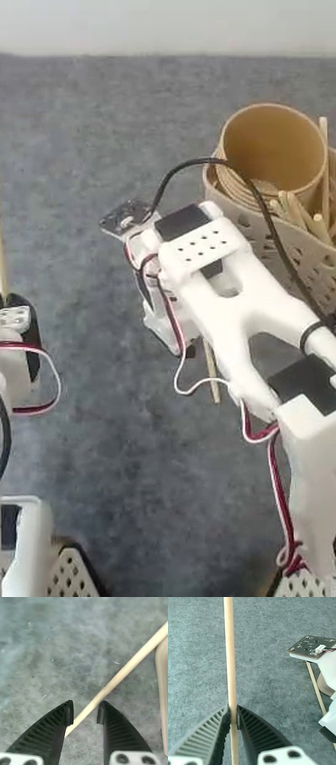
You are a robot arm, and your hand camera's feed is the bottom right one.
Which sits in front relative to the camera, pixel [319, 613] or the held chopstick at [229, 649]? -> the held chopstick at [229, 649]
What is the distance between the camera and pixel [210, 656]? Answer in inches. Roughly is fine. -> 11 in
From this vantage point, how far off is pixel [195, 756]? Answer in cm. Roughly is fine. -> 8 cm
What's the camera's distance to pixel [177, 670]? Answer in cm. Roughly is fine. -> 26 cm
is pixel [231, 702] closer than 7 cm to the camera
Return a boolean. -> false
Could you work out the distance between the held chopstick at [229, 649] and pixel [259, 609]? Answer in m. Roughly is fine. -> 0.27 m
